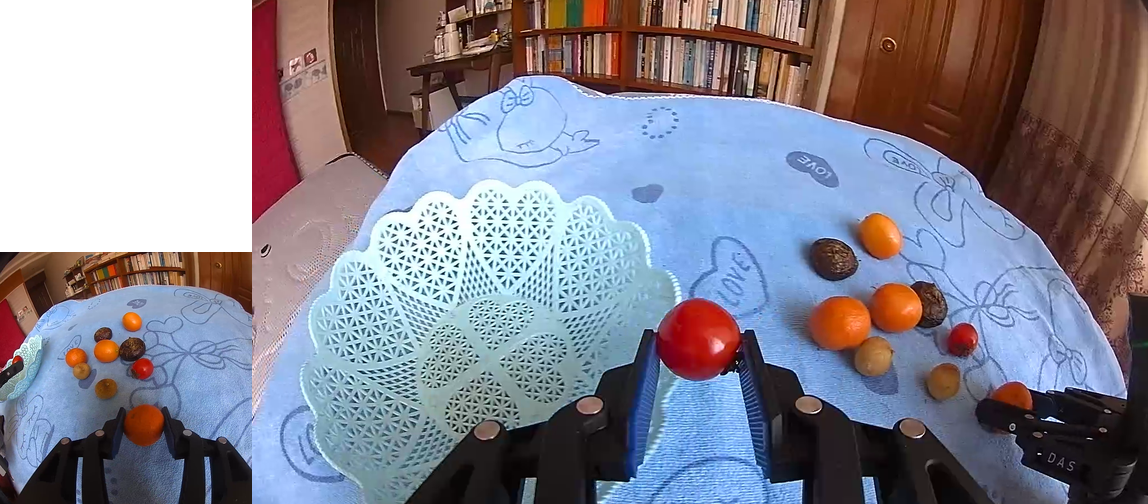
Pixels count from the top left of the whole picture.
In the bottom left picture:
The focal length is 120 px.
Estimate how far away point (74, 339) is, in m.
0.256
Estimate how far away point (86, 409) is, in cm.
14.4
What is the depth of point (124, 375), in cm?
16.6
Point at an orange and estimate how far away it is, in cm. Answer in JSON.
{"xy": [144, 425], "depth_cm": 9.0}
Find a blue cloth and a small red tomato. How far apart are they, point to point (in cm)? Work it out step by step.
Blue cloth: pixel (212, 368), depth: about 14.9 cm
Small red tomato: pixel (142, 368), depth: about 14.4 cm
Difference in the image plane: about 9.9 cm
Depth difference = 14.9 - 14.4 = 0.5 cm
Distance = sqrt(difference in the image plane^2 + depth difference^2) = sqrt(9.9^2 + 0.5^2) = 9.9 cm
